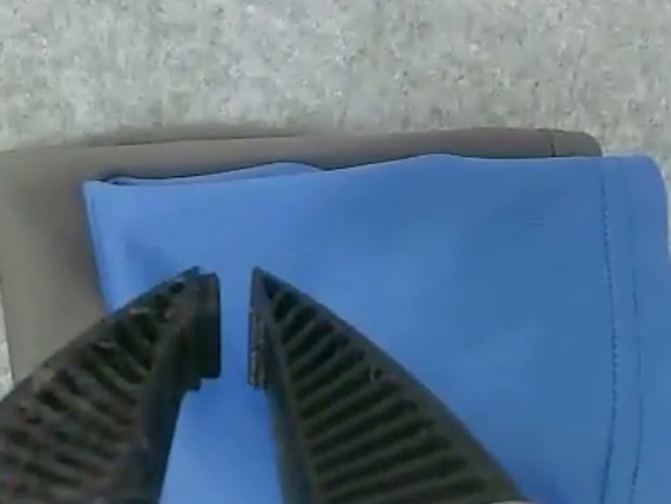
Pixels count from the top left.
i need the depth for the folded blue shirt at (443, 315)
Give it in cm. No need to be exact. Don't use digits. Twenty centimetres.
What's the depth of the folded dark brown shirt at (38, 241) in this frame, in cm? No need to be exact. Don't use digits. Twenty-one centimetres.
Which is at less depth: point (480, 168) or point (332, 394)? Point (332, 394).
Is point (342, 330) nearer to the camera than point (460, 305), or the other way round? Point (342, 330).
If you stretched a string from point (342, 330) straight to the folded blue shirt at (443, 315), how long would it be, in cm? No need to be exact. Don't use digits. Nine centimetres.
